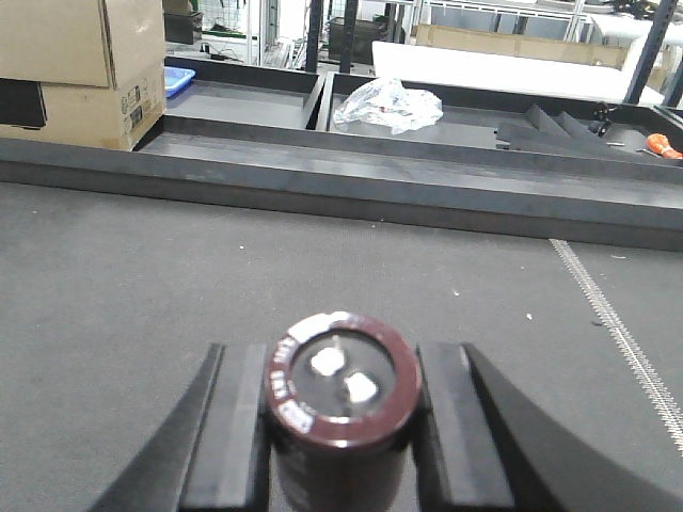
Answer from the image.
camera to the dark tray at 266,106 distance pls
About 161 centimetres
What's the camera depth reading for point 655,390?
About 59 centimetres
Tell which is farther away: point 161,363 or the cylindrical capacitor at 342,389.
Point 161,363
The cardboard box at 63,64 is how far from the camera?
About 74 centimetres
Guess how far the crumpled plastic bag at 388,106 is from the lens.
About 147 centimetres
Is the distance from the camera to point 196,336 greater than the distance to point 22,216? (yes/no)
No
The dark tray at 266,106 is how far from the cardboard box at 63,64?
About 89 centimetres
